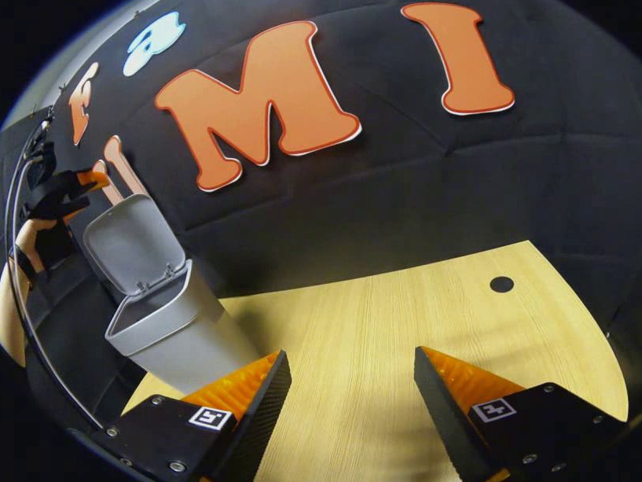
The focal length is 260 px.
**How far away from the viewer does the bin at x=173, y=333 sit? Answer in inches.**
12.3in.

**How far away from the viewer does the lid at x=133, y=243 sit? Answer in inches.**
17.5in.

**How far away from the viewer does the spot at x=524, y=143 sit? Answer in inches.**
13.2in.

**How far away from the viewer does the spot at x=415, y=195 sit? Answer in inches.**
18.4in.

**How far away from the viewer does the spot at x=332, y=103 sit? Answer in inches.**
14.5in.

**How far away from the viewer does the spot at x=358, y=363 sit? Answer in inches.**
17.6in.

